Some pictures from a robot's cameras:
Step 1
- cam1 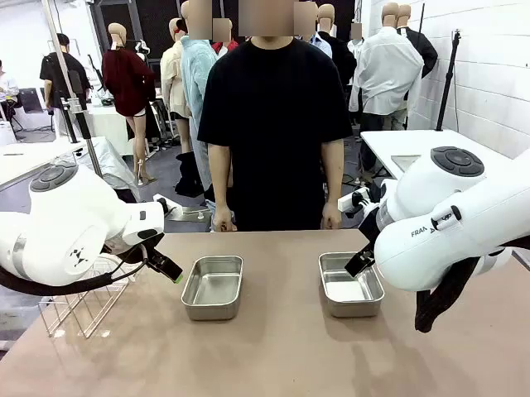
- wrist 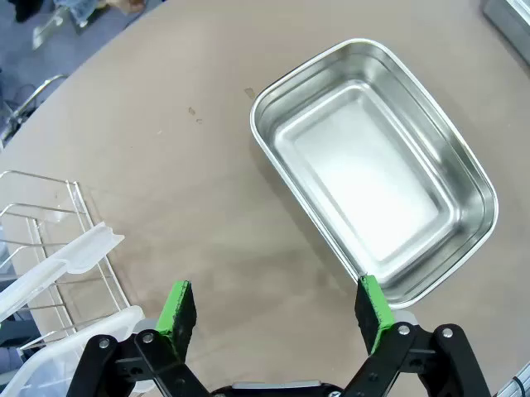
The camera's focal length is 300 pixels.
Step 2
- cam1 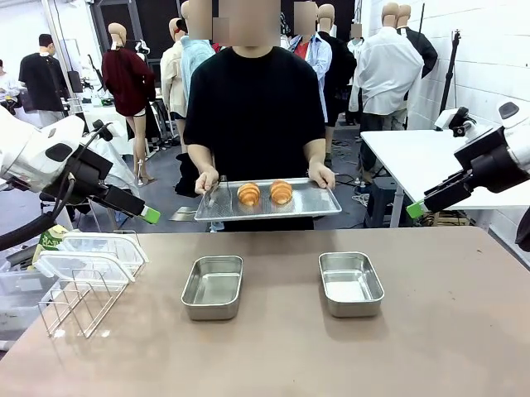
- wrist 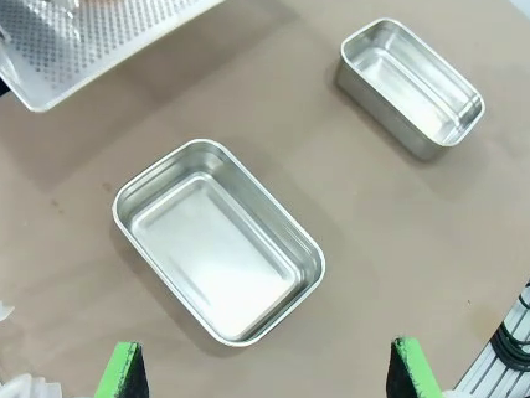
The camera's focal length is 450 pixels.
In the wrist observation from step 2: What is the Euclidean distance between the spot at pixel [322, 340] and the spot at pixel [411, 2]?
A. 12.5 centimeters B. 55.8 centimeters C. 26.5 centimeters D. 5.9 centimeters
B
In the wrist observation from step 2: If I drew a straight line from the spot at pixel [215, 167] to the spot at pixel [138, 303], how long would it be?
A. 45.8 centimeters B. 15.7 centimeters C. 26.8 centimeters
B
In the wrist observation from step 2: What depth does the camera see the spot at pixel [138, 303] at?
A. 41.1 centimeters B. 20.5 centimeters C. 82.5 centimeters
A
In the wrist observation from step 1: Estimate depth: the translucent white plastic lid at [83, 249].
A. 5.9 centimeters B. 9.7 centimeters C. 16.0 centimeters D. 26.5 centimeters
C
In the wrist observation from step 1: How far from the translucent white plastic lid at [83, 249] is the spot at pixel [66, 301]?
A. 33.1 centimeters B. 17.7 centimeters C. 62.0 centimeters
B
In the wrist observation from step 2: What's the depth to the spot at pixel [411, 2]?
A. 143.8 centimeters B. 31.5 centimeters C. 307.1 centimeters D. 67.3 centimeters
D
